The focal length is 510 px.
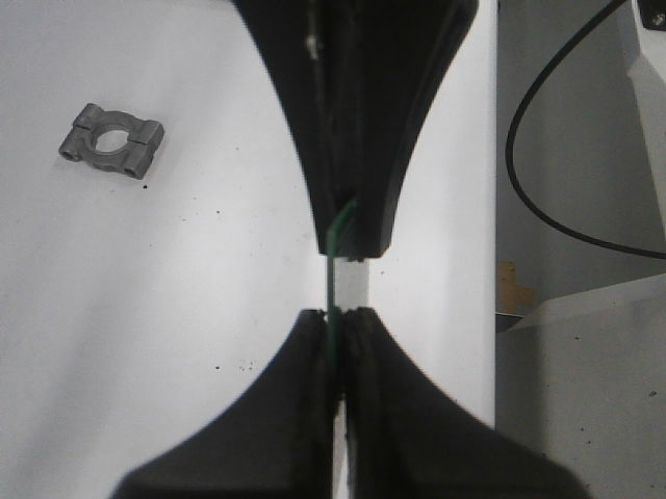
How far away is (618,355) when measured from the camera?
569mm

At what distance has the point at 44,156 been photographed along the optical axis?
0.32 meters

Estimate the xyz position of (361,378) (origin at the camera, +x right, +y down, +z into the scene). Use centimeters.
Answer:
(0.5, 2.7, 8.9)

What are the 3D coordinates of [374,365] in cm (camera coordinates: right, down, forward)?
(0.7, 2.5, 9.2)

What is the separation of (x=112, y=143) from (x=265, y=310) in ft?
0.48

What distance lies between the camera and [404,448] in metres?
0.06

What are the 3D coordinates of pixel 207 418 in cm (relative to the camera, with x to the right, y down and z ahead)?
(-6.2, 9.4, 25.2)

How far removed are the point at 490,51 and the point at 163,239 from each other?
268 mm

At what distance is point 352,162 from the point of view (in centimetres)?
11.5

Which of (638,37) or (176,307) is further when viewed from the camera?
(638,37)

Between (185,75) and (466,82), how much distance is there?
0.20 meters

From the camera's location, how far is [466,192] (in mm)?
320

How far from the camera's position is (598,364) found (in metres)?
0.59

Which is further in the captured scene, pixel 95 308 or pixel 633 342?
pixel 633 342

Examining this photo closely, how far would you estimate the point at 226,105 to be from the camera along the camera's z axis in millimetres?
345

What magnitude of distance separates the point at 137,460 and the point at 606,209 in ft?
4.10

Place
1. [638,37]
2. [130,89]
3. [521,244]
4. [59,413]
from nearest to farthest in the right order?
[59,413]
[130,89]
[638,37]
[521,244]

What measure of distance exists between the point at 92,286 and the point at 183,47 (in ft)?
0.61

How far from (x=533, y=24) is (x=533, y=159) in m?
0.49

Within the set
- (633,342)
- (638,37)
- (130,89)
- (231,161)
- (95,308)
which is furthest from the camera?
(633,342)

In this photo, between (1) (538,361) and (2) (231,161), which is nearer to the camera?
(2) (231,161)

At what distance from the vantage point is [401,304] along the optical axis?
28.4 centimetres

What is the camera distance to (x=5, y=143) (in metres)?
0.32
